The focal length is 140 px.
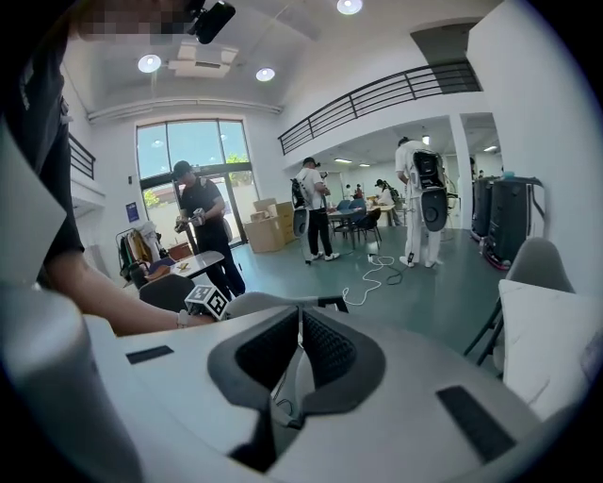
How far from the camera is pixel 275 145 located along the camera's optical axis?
476.9 cm

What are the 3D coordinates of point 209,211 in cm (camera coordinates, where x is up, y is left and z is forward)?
(29.0, 100.3, 137.6)

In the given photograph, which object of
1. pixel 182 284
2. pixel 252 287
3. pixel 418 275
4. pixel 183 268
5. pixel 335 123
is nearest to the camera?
pixel 182 284

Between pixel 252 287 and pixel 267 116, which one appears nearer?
pixel 252 287

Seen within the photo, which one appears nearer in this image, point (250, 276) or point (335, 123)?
point (250, 276)

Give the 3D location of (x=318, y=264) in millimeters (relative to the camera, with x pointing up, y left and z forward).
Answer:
(-412, -265, 2221)

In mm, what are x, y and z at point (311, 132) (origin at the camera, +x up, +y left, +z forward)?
(3165, -275, 3684)

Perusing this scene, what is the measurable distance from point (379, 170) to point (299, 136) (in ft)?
11.88

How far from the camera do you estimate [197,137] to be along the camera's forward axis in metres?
3.24

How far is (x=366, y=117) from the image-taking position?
8.314ft

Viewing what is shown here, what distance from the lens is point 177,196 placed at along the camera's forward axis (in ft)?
10.19

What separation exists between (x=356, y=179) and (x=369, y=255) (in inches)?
193.65

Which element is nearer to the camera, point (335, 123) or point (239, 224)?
point (335, 123)

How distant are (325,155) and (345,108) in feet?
5.32

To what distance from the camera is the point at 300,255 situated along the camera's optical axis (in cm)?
276.4

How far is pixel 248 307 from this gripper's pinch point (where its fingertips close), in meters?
0.43

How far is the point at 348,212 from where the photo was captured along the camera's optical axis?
8.000ft

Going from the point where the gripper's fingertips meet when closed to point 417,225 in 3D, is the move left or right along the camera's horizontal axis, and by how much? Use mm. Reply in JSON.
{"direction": "right", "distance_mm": 1301}

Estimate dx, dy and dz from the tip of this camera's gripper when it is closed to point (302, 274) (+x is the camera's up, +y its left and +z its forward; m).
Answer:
(-0.466, -0.018, 1.941)

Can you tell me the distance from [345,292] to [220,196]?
178.3cm

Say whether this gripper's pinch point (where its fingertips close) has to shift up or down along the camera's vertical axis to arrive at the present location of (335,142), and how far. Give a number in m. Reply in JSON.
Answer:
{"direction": "up", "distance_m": 2.590}

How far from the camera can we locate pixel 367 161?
16.817 ft

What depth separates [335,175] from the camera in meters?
5.96

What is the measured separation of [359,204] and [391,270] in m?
1.73

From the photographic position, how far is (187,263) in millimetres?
1217

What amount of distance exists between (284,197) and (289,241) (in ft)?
7.44

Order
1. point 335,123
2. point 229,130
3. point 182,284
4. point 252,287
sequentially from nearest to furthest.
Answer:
point 182,284, point 252,287, point 335,123, point 229,130
